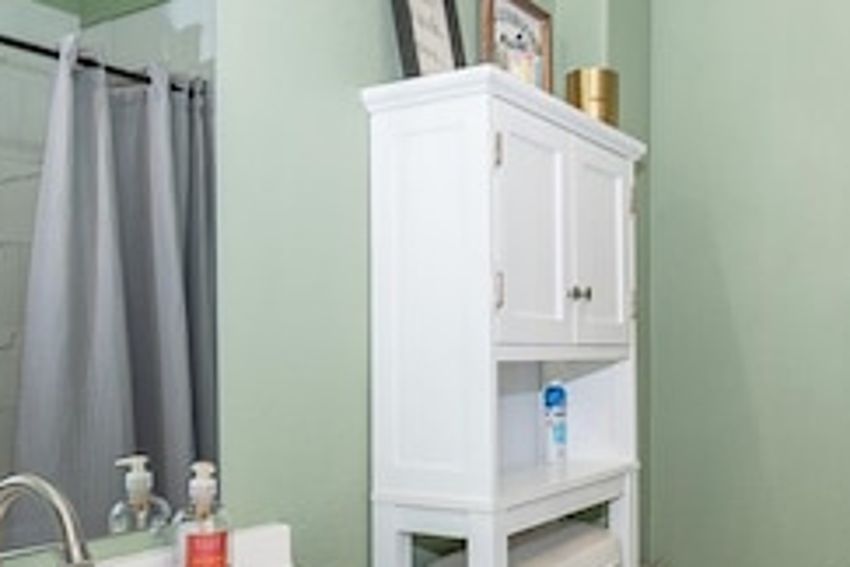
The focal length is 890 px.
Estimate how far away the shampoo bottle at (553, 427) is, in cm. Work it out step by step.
Opposite edges: (555, 380), (555, 464)
Actual span ≈ 18.1 cm
Span in pixels = 464 − 380 = 84 px
Depth = focal length × actual span / span in pixels = 890 × 18.1 / 84 = 191.8 cm
